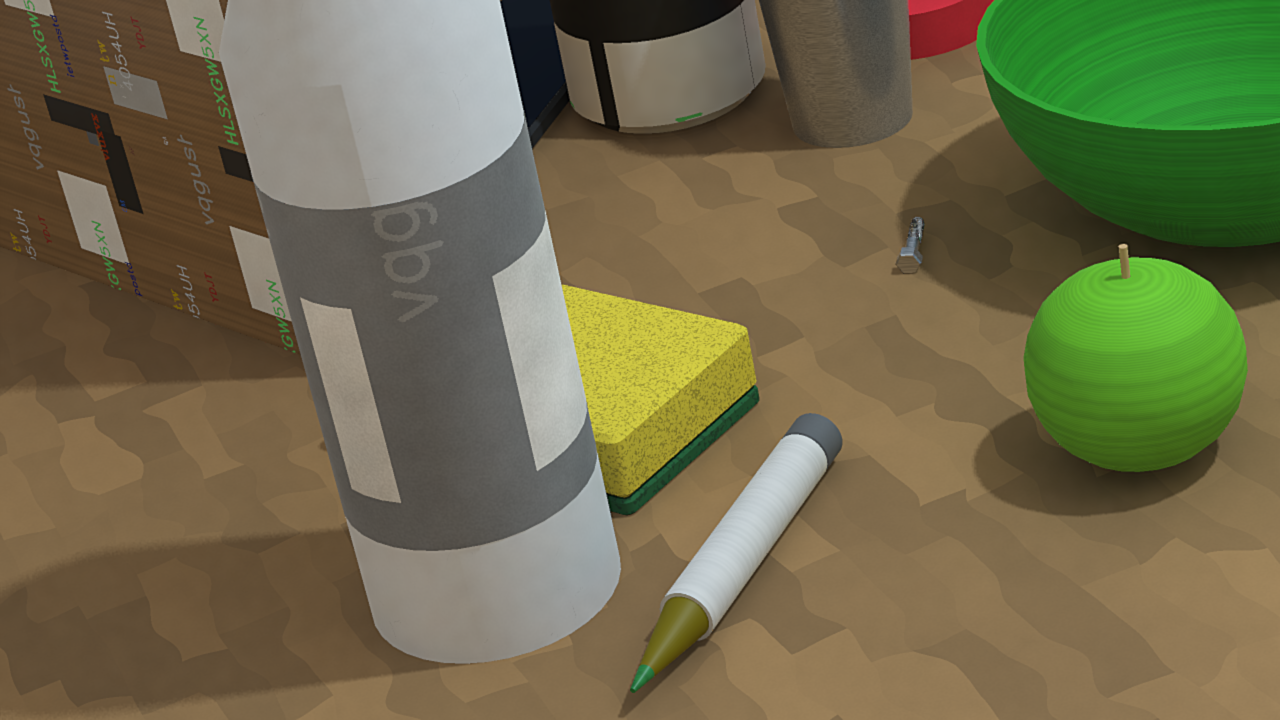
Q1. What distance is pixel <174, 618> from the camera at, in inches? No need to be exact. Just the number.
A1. 34

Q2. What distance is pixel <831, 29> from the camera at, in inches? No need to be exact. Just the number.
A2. 41

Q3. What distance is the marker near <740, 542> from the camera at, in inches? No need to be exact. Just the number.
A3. 32

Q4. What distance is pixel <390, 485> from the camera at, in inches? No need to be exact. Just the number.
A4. 31

